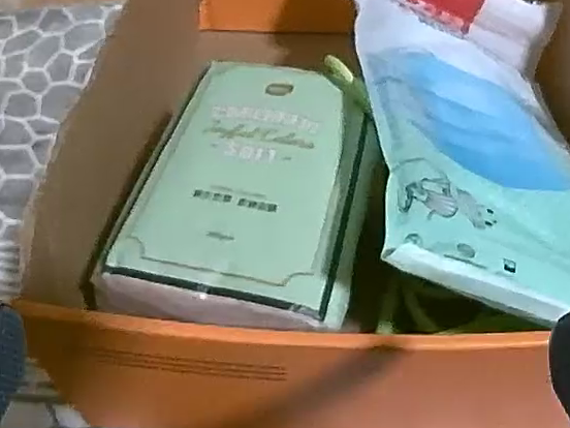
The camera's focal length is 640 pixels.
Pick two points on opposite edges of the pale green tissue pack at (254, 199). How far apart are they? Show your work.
Actual size ≈ 8.1 cm
Opposite edges: (144, 177), (361, 222)
Size in pixels = √((361 − 144)² + (222 − 177)²) = 222 px
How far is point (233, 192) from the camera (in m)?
0.223
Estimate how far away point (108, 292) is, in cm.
20.7
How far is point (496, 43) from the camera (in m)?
0.368
